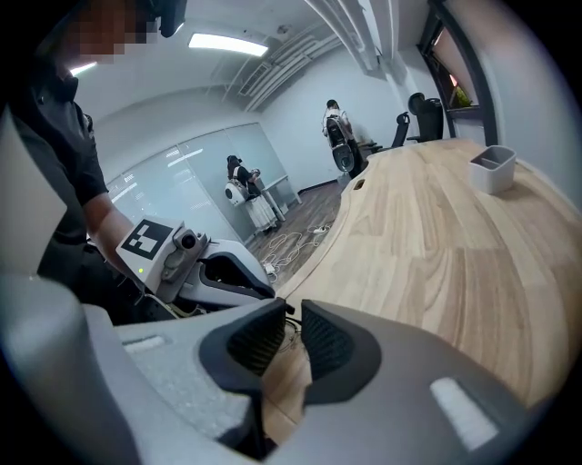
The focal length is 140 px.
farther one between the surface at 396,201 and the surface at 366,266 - The surface at 396,201
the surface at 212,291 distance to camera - 127 millimetres
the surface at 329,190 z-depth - 3082 millimetres
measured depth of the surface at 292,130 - 2830 millimetres
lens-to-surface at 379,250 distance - 225 millimetres
